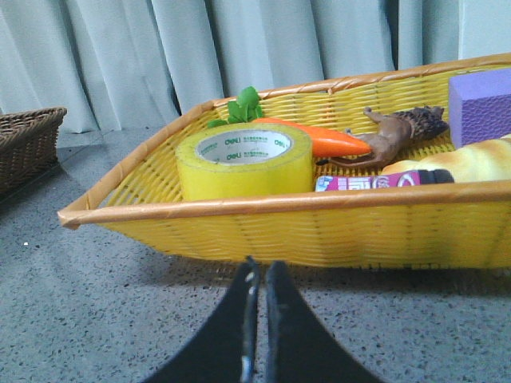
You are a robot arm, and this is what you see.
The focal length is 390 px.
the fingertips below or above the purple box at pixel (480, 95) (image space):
below
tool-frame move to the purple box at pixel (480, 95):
176mm right, then 27mm up, then 213mm forward
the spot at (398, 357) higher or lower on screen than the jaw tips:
lower
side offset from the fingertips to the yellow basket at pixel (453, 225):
94mm right
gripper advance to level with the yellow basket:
70mm
